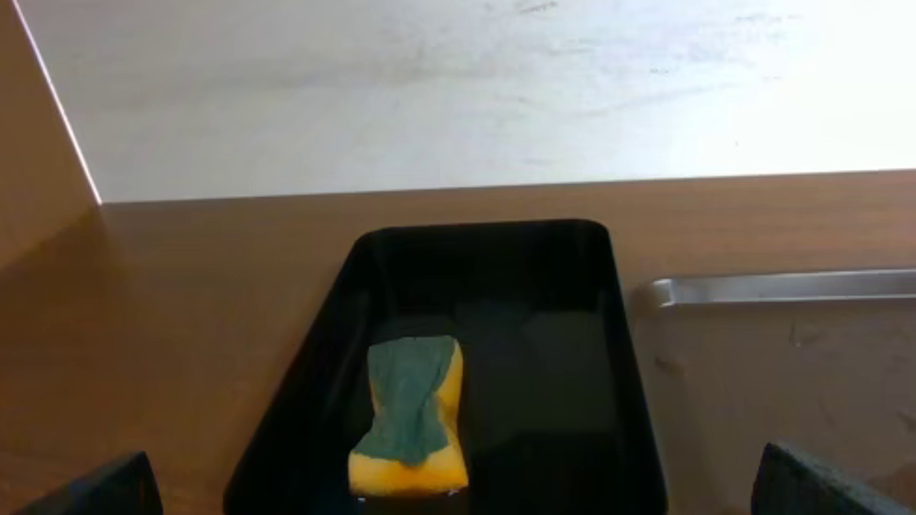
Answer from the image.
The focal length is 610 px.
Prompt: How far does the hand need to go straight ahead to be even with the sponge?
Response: 0.145 m

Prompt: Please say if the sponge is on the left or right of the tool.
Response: left

